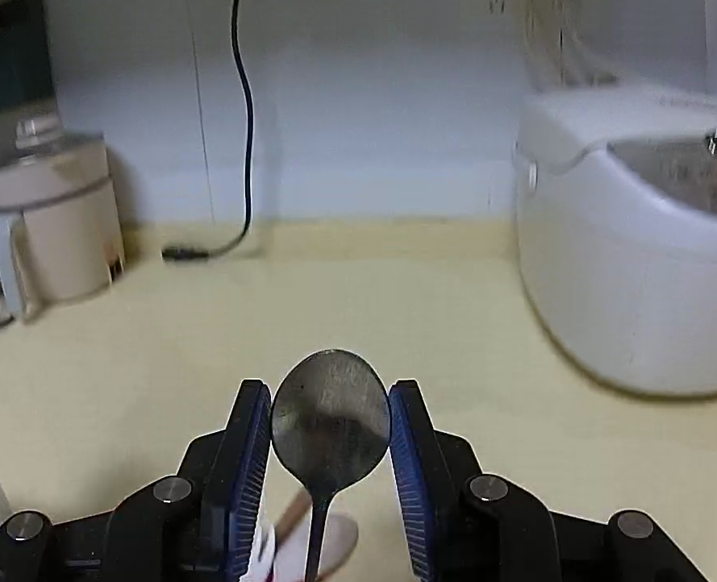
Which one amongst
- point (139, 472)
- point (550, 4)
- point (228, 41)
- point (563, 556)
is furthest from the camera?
point (228, 41)

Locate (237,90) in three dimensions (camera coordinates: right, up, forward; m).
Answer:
(-0.148, 0.249, 0.568)

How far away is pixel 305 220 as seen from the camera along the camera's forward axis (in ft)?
2.084

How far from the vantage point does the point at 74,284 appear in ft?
1.766

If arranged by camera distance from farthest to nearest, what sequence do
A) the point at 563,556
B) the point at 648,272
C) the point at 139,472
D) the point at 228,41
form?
1. the point at 228,41
2. the point at 139,472
3. the point at 648,272
4. the point at 563,556

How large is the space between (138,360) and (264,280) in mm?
192

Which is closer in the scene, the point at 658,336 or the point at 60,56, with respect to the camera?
the point at 658,336

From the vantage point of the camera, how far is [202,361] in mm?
428

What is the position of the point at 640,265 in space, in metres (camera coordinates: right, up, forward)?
(0.178, 0.014, 0.276)

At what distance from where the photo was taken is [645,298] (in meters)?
0.283

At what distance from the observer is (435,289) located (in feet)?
1.766

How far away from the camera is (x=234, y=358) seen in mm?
432

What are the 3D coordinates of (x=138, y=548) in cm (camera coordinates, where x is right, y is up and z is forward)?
(-3.1, -3.8, 6.0)

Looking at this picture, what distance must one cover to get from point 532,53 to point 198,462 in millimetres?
585

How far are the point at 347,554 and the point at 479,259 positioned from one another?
0.435 m

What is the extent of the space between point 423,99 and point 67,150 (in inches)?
16.70

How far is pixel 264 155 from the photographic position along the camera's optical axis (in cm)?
60.2

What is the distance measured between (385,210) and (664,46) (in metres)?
0.437

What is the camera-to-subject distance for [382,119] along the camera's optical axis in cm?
57.2

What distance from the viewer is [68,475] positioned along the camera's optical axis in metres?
0.292

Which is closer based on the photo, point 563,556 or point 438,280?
point 563,556

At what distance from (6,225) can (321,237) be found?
0.389m

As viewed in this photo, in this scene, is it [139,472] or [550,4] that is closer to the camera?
[139,472]
